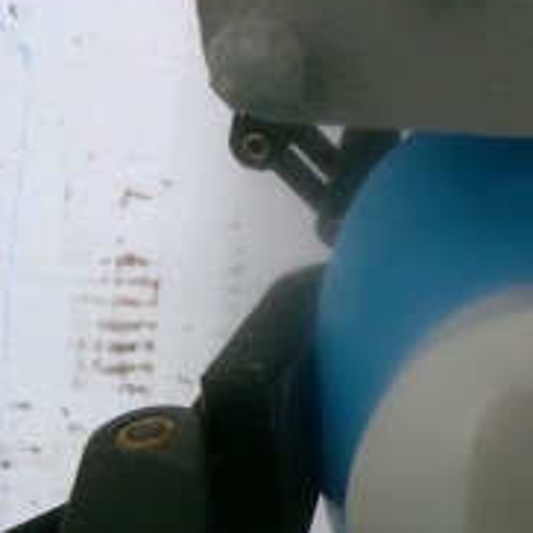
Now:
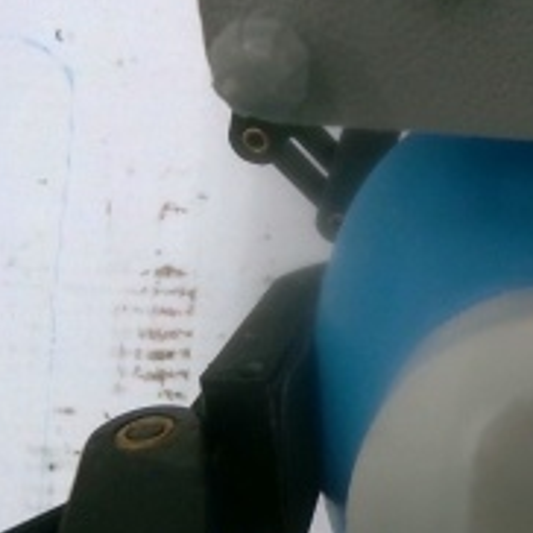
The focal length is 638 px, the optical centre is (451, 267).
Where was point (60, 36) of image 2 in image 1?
[14, 11]
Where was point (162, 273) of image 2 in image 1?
[124, 262]
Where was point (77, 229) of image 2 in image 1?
[33, 216]
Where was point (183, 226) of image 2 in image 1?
[146, 213]
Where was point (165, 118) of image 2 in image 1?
[127, 100]
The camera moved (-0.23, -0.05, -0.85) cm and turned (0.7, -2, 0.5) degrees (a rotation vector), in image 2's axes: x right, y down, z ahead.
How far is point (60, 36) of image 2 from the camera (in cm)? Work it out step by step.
In image 1: (14, 11)
Lens distortion: too large to triangulate
Estimated depth ≈ 33.9 cm
